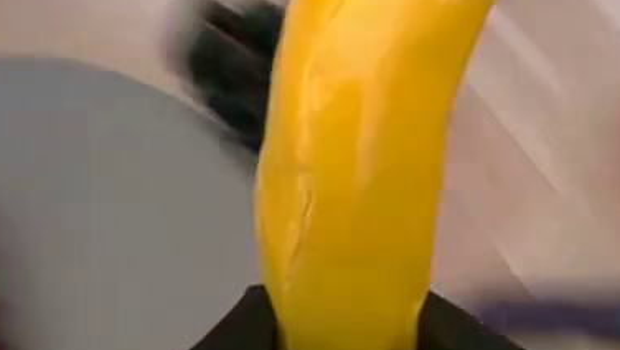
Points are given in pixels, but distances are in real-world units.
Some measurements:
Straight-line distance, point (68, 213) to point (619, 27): 332 mm.
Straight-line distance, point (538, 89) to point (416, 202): 253 mm.
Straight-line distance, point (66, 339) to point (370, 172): 240 mm.
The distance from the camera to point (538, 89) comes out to 306 mm.
